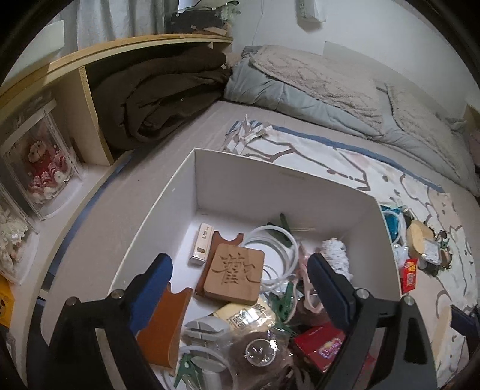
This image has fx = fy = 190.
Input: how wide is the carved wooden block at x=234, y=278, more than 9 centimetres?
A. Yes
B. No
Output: B. No
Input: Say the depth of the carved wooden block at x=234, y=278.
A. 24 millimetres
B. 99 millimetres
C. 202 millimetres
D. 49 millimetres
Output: C. 202 millimetres
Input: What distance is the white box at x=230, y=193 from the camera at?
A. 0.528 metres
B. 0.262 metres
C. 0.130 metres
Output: B. 0.262 metres
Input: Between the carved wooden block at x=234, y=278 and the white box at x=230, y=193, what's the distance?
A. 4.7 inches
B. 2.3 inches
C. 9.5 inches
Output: A. 4.7 inches
